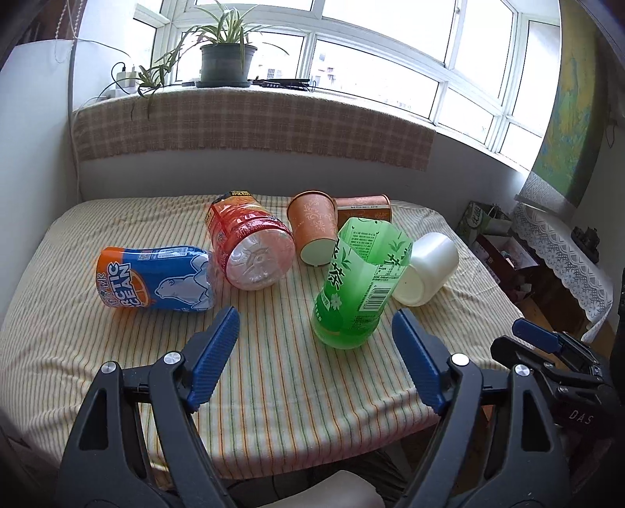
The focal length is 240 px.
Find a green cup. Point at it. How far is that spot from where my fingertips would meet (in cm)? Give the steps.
Where the fingertips would meet: at (312, 310), depth: about 13.1 cm
Green cup: at (361, 304), depth: about 18.2 cm
Ahead = object depth - fingertip depth = 18.2 - 13.1 = 5.1 cm
Right of the fingertips: about 3.8 cm
Down from the fingertips: about 0.9 cm
Distance = sqrt(ahead^2 + right^2 + down^2) = sqrt(5.1^2 + 3.8^2 + 0.9^2) = 6.4 cm
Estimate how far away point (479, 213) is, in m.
0.703
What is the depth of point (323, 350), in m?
0.223
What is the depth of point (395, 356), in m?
0.226
